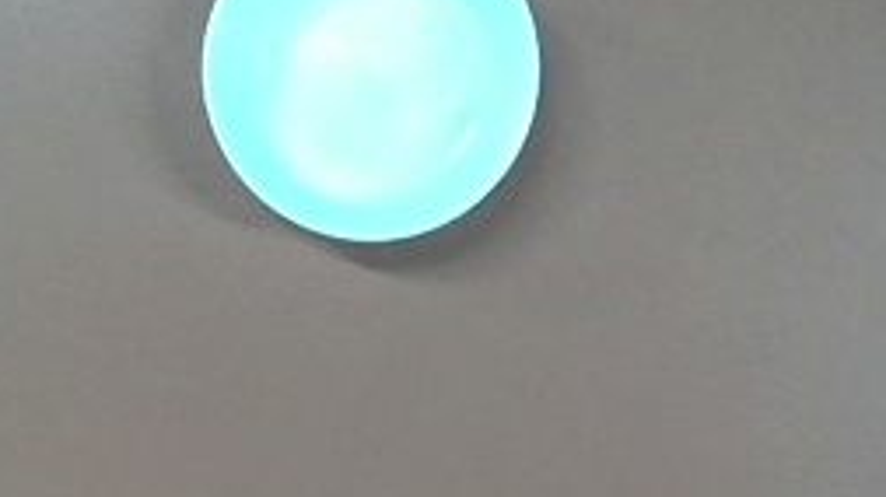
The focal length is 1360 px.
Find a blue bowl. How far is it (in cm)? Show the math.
Pixel: (372, 43)
Edges: (204, 68), (537, 68)
Apparent size = 537 - 204 = 333 px
Physical size ≈ 12.2 cm
Depth = focal length × physical size / apparent size = 1360 × 12.2 / 333 = 49.8 cm
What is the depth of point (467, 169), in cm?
51.2
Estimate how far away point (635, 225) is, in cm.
53.4
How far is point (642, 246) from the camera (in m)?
0.535
